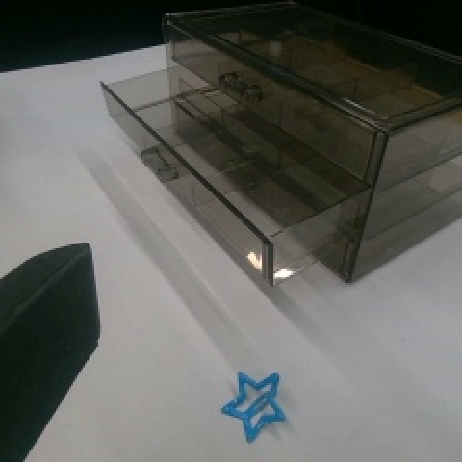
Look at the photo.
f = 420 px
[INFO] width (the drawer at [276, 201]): 8 centimetres
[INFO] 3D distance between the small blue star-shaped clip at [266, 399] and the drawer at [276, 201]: 14 centimetres
